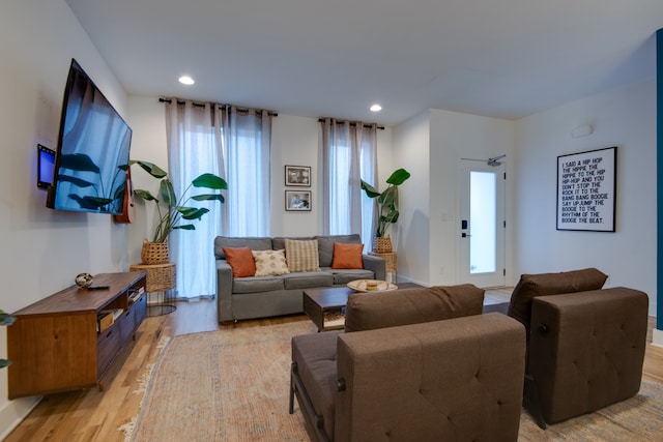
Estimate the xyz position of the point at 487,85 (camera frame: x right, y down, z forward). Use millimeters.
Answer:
(1888, -1643, 3742)

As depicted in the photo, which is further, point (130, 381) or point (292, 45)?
point (292, 45)

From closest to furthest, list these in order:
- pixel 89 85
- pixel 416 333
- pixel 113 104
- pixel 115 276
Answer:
pixel 416 333, pixel 89 85, pixel 115 276, pixel 113 104

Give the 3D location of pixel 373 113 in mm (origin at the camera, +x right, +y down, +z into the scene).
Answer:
(646, -1659, 4758)

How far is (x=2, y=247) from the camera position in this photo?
1.65 meters

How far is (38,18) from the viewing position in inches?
78.7

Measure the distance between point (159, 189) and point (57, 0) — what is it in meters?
2.30

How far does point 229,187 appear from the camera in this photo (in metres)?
4.44

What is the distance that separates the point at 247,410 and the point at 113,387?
1.01 m

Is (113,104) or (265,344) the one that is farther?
(113,104)

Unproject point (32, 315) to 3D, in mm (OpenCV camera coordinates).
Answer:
(-1664, 525, 1721)

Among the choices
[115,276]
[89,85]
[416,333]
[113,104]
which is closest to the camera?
[416,333]

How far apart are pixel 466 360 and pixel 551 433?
0.97 m

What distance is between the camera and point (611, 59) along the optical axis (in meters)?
3.11

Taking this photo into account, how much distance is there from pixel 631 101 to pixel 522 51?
1831mm

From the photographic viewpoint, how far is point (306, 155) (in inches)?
194

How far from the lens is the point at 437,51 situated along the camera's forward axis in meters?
2.98

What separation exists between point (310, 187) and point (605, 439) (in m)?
4.13

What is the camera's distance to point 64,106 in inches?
74.0

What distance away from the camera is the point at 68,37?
2.40 meters

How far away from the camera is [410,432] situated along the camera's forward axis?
1.13 m

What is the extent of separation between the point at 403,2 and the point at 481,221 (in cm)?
361

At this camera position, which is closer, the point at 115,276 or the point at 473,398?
the point at 473,398
